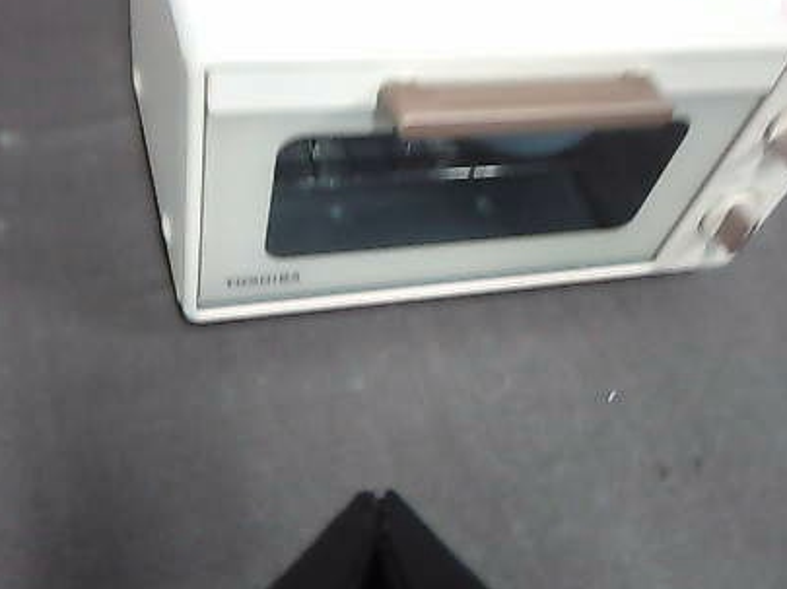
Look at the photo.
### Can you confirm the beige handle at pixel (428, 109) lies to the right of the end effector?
yes

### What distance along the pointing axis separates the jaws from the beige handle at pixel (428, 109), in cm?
approx. 28.3 cm

